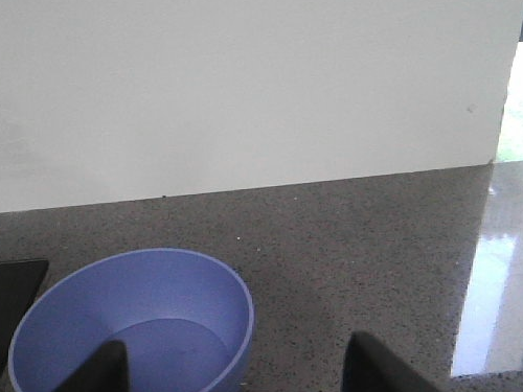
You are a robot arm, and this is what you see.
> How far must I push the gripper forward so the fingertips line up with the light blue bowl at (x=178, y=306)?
About 257 millimeters.
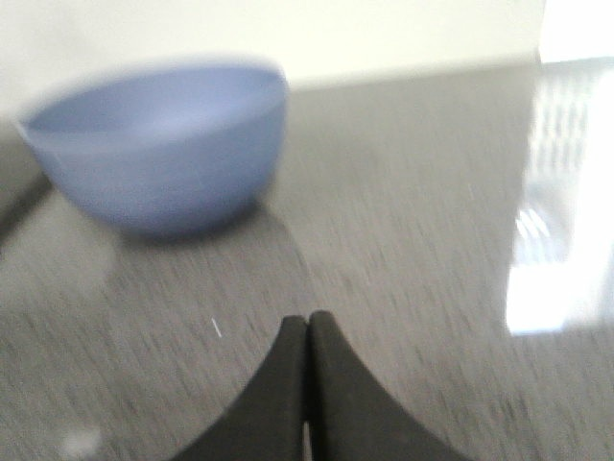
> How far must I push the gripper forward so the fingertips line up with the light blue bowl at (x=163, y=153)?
About 114 millimeters.
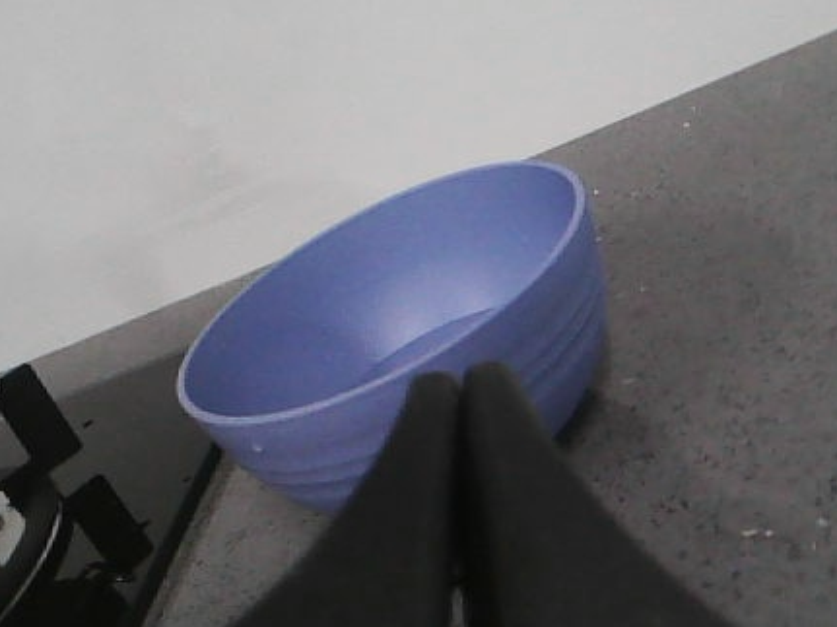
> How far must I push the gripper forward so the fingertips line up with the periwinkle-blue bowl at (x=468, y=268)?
About 255 millimeters.
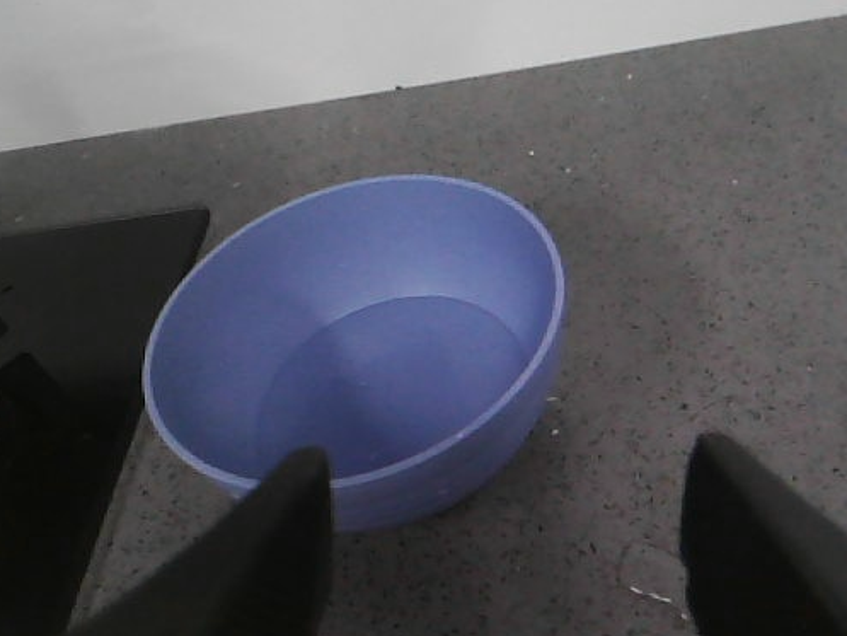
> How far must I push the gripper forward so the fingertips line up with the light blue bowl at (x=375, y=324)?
About 241 millimeters.
